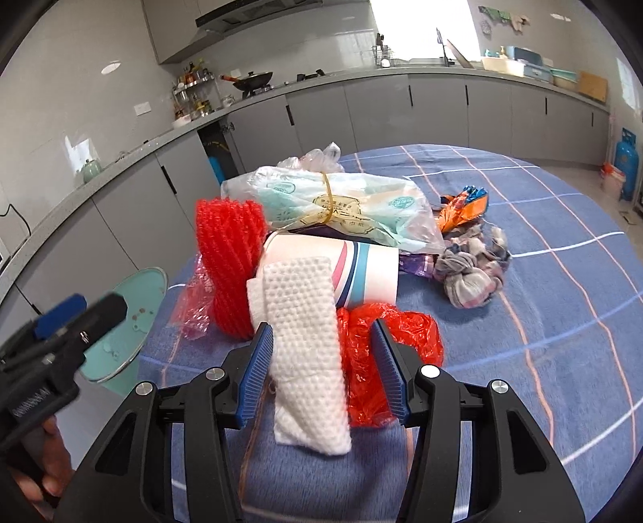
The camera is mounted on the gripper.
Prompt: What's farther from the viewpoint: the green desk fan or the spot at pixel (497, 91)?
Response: There isn't a green desk fan in this view.

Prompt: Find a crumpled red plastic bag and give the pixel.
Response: (406, 334)

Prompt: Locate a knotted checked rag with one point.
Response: (470, 274)

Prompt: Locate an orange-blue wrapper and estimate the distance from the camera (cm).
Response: (462, 209), 20.8cm

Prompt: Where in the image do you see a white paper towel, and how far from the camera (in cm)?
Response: (306, 350), 12.1cm

